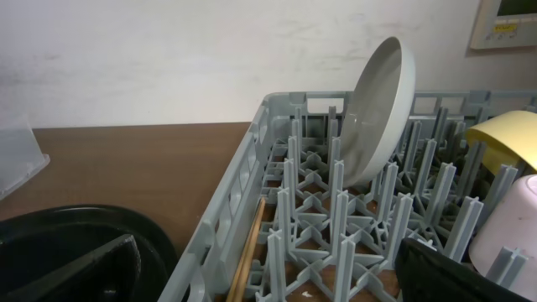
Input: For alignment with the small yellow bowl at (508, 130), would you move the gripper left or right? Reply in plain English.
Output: Relative to the end effector, the small yellow bowl at (508, 130) falls on the right.
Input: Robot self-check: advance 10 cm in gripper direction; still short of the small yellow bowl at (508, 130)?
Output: Yes
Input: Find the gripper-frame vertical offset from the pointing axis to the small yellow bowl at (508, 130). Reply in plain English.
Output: The TCP, moving up or down in the tool frame to center on the small yellow bowl at (508, 130), needs to go 2.4 cm down.
